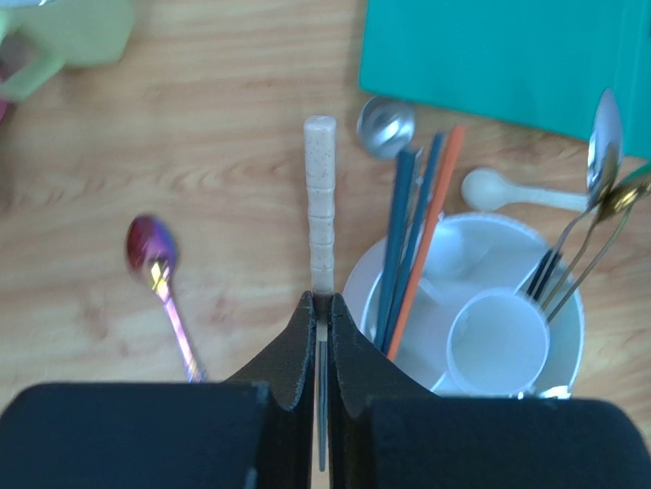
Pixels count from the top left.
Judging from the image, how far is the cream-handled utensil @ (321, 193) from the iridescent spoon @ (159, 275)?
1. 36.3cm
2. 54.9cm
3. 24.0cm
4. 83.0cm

3

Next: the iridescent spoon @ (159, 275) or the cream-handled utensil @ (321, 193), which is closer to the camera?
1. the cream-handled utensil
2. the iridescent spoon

1

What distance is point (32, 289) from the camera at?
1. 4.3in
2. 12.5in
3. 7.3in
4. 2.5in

2

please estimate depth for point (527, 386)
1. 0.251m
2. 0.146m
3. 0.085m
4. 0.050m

1

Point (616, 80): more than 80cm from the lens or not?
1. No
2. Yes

1

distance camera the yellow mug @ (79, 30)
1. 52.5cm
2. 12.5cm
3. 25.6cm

3

